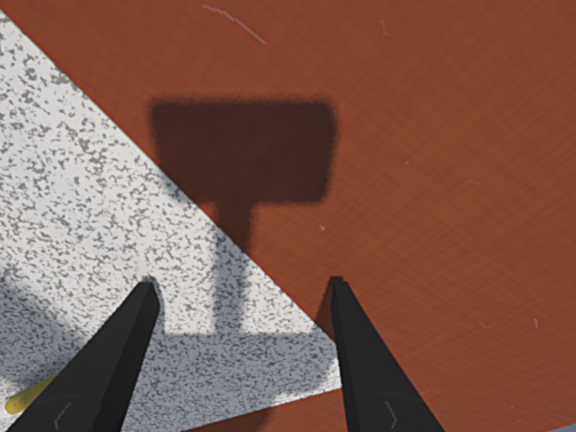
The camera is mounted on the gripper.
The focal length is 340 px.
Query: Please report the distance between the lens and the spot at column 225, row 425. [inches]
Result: 9.8 in.
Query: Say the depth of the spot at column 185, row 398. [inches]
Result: 8.5 in.
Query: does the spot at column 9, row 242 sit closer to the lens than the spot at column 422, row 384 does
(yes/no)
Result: Yes.
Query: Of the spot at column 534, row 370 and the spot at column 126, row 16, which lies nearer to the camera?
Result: The spot at column 126, row 16.
